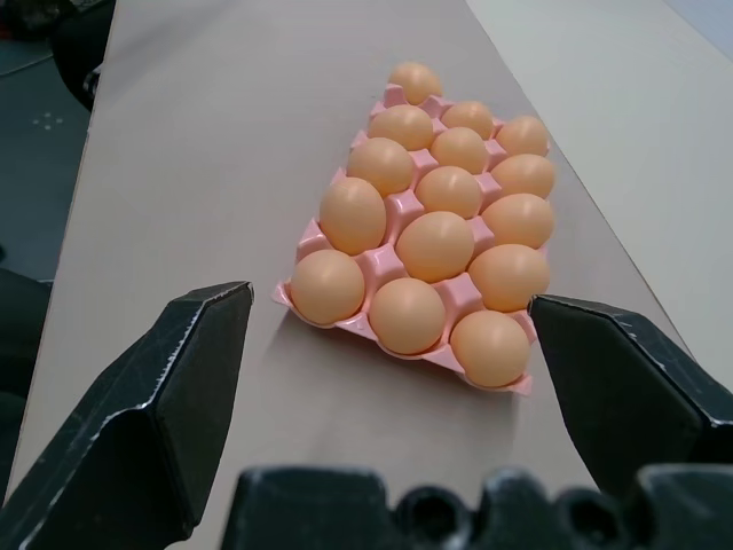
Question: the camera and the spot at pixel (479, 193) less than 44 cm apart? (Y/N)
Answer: Y

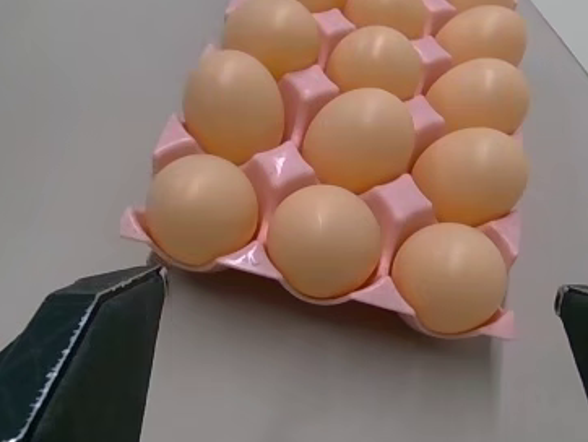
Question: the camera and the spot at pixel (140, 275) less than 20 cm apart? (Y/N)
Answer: Y

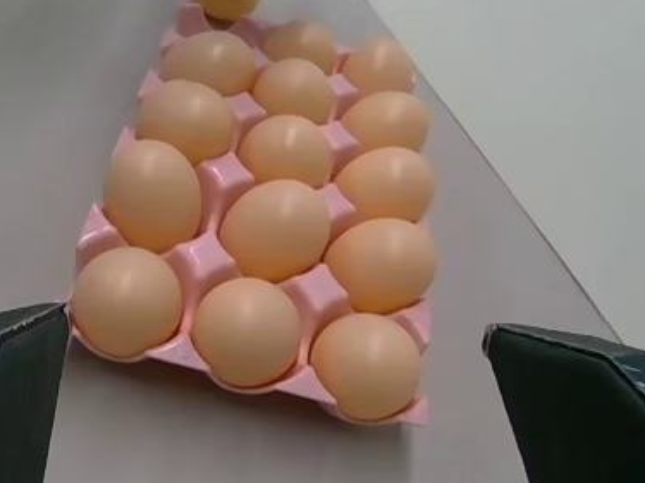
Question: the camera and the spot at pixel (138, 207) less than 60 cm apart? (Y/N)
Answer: Y

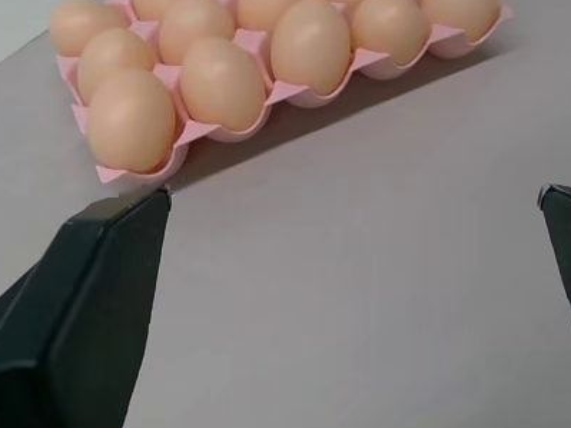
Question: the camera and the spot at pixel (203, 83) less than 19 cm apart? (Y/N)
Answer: N

